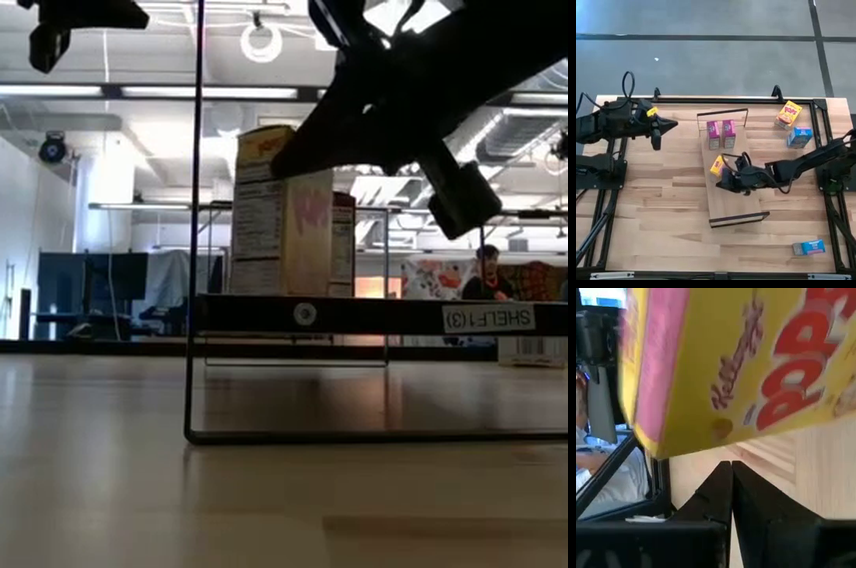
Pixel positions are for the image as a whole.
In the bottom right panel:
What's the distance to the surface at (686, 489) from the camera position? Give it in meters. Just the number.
0.506
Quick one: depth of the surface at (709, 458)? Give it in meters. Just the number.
0.402
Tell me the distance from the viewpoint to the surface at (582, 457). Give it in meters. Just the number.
1.078
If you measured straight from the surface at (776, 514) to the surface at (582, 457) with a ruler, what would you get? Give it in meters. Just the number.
1.184
